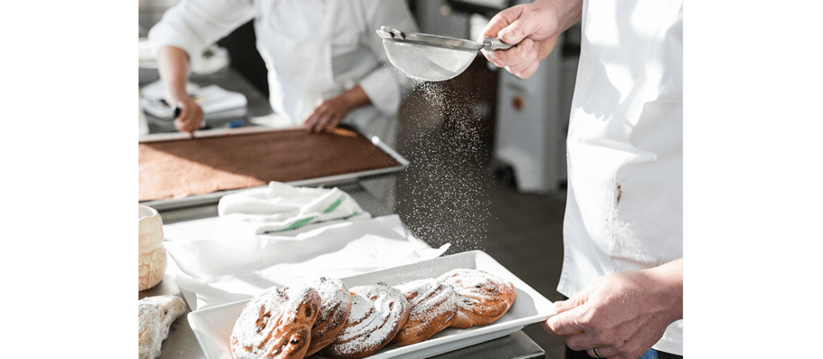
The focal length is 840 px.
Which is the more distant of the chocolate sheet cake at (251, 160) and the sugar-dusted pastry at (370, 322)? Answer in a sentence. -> Seen from the camera, of the chocolate sheet cake at (251, 160) and the sugar-dusted pastry at (370, 322) the further one is the chocolate sheet cake.
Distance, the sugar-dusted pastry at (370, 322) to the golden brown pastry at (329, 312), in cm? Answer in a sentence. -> The segment joining the sugar-dusted pastry at (370, 322) and the golden brown pastry at (329, 312) has a length of 5.7 cm.
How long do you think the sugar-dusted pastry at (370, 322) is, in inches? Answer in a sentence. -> Along its longest axis, the sugar-dusted pastry at (370, 322) measures 4.8 in.
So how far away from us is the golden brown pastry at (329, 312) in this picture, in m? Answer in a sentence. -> The distance between the lens and the golden brown pastry at (329, 312) is 1.102 m.
